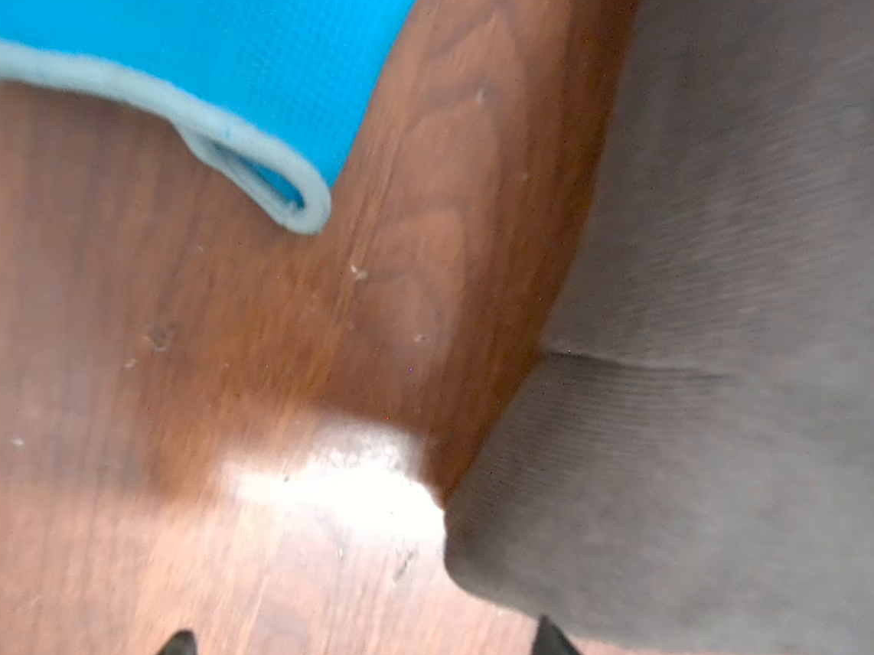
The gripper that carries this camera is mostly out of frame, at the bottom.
The distance between the lens and the glove at column 186, row 24 is 8.5cm.
The end effector points straight at the glove at column 186, row 24 after shifting 3.0cm left and 9.5cm up.
